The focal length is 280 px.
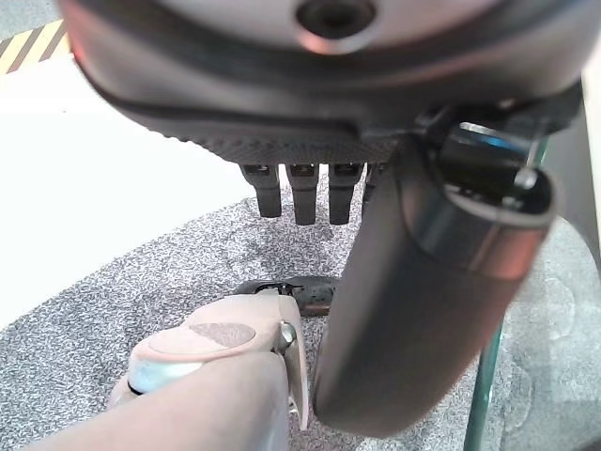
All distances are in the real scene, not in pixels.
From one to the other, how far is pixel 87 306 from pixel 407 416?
52.3 centimetres

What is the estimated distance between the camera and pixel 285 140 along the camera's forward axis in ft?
0.227

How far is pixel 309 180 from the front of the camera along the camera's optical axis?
15.2cm

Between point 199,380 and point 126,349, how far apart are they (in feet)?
1.347

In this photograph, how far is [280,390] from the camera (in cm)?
14.9

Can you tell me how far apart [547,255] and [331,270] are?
1.387 feet

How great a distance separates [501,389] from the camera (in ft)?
1.617

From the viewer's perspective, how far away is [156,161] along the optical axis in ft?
1.592

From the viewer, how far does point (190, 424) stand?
0.096 metres

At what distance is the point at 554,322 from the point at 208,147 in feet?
2.195

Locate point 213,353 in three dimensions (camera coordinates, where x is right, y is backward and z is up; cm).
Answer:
(-5.5, -15.5, -6.4)

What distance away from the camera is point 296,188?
0.163 m

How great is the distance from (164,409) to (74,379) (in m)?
0.470

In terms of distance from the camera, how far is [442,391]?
74 mm

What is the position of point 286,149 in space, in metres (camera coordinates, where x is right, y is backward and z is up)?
(-0.008, -0.080, 0.024)

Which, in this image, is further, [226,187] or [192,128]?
[226,187]

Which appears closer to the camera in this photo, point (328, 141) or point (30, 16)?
point (328, 141)

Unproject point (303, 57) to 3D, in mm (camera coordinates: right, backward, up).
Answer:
(-2, -50, 31)

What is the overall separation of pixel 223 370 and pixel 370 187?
113 mm

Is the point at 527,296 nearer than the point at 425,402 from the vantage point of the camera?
No

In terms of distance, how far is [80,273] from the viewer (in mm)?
445
